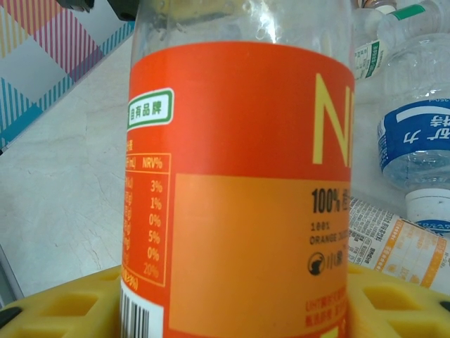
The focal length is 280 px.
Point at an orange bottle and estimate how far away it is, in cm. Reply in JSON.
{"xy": [240, 175], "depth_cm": 4.9}
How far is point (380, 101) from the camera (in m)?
0.282
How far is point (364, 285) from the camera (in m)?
0.070
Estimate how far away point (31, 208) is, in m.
0.366
